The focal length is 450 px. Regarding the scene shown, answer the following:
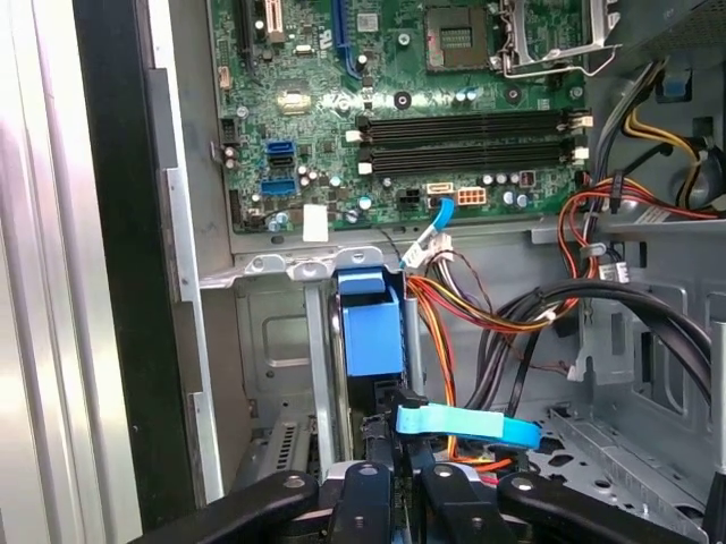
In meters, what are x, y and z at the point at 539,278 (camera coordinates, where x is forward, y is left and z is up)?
(0.339, -0.134, 0.000)

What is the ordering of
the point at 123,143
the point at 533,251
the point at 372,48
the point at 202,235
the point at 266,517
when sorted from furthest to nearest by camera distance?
the point at 533,251, the point at 372,48, the point at 202,235, the point at 123,143, the point at 266,517

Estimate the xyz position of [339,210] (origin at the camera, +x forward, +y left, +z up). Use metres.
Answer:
(0.313, 0.016, 0.047)

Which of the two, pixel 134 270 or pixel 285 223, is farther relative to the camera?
pixel 285 223

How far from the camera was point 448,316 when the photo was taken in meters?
0.336

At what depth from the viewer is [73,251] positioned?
32.4cm

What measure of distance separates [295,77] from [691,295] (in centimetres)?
27.5

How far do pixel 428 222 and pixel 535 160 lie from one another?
0.086 m

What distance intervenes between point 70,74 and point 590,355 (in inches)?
15.94

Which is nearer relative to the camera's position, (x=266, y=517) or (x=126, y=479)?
(x=266, y=517)

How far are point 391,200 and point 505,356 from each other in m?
0.129

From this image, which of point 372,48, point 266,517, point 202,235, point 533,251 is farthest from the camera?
point 533,251

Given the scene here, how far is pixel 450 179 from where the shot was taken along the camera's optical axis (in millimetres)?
315

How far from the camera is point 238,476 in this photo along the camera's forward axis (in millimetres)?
265

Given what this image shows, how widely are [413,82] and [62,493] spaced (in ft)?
1.319

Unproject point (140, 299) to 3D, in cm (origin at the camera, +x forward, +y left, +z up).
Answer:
(15.1, 7.5, -0.7)

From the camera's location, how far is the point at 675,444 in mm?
258

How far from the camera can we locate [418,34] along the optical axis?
1.015ft

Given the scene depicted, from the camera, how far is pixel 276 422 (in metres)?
0.332

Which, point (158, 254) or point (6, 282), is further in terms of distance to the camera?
point (6, 282)

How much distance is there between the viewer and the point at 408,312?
18.4 centimetres

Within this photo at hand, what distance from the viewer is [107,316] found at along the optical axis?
0.330m

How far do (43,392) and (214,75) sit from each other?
264mm
